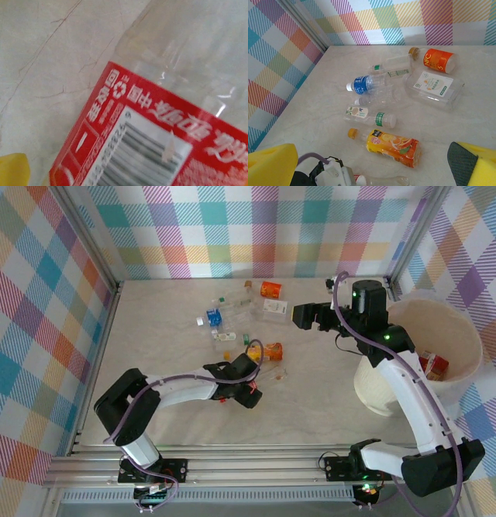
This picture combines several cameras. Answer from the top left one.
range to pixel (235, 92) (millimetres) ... 108
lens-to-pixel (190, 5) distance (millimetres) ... 107
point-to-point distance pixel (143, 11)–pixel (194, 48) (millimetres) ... 34
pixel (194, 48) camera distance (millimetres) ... 108
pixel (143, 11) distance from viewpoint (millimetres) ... 109
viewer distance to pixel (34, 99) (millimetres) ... 114
